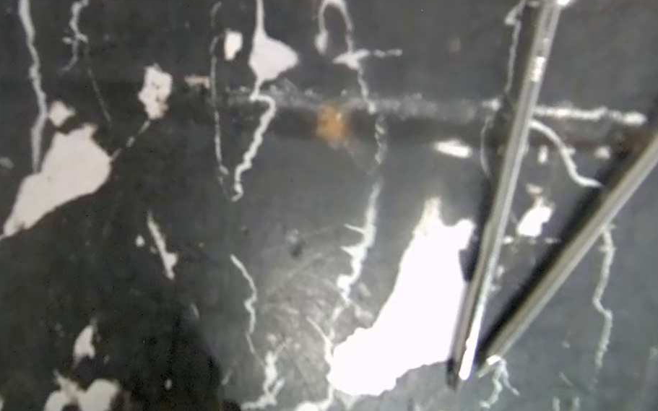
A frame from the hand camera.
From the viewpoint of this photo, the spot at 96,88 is 2.9 inches away.
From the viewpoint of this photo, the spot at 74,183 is 3.0 inches away.
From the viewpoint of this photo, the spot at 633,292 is 4.9 inches away.
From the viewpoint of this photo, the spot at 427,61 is 3.7 inches away.
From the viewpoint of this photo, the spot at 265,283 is 3.7 inches away.
